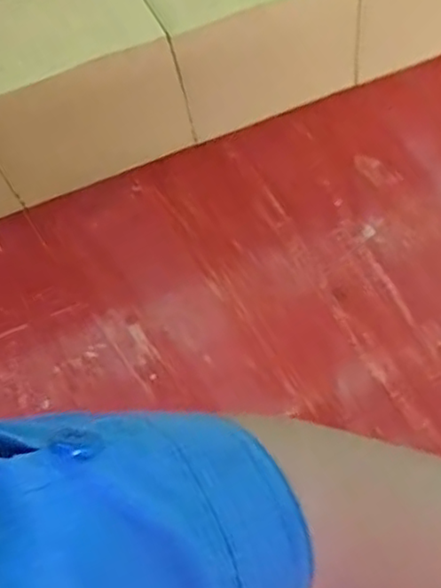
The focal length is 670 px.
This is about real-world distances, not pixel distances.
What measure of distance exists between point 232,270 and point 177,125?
134mm

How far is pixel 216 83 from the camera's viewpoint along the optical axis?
0.533 metres

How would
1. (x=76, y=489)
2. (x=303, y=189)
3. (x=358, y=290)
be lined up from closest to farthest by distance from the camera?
(x=76, y=489) → (x=358, y=290) → (x=303, y=189)

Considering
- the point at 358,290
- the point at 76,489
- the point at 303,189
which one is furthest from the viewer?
the point at 303,189

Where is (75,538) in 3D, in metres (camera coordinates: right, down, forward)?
(-0.037, 0.063, 0.174)

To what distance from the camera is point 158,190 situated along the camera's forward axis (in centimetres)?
56.0

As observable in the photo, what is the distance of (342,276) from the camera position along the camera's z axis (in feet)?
1.691

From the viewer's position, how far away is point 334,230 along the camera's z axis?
0.537 meters

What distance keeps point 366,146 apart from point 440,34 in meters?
0.140

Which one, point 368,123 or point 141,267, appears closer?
point 141,267

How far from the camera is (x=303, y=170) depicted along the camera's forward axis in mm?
574

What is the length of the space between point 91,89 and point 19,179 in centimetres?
10.2

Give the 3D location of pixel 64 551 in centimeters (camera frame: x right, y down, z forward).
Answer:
(-4.0, 6.5, 17.1)

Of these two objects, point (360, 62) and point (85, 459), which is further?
point (360, 62)

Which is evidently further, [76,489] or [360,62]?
[360,62]

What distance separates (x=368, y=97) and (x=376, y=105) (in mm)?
12

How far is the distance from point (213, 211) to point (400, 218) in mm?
150

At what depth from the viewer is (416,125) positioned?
1.944 ft

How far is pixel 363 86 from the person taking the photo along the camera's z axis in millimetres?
618

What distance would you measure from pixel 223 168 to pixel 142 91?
10.3 centimetres

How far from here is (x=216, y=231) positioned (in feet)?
1.776

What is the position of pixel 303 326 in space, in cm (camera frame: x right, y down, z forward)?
(6.0, 2.4, 49.6)

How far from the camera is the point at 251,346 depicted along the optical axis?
1.619 feet
